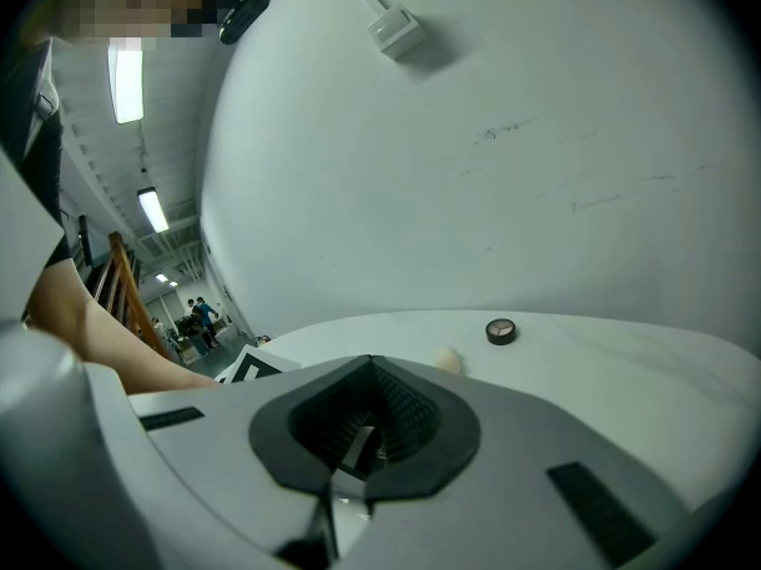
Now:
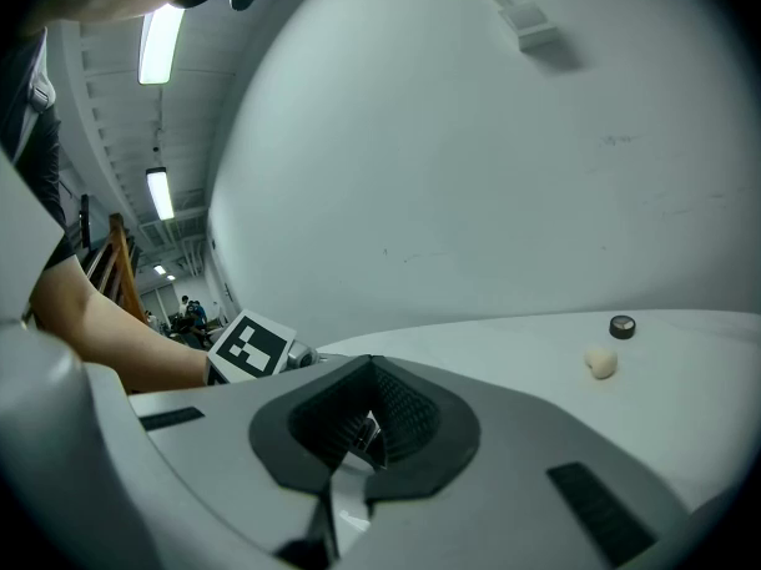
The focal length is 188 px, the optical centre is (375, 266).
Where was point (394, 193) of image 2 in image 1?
[318, 209]
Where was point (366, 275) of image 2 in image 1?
[313, 274]
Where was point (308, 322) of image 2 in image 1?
[287, 315]
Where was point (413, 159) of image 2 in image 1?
[324, 180]
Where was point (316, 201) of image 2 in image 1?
[272, 215]
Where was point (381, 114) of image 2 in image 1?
[300, 142]
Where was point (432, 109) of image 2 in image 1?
[331, 135]
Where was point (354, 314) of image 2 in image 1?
[314, 307]
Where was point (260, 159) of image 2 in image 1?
[231, 176]
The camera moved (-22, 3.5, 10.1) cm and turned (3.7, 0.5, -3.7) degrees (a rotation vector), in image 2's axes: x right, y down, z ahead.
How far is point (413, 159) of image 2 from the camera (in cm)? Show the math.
Same point in image 1: (324, 180)
Lens distortion: too large to triangulate
Depth ~ 40.2 cm
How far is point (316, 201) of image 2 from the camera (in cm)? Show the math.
Same point in image 1: (272, 215)
Lens distortion: too large to triangulate
Depth ~ 64.6 cm
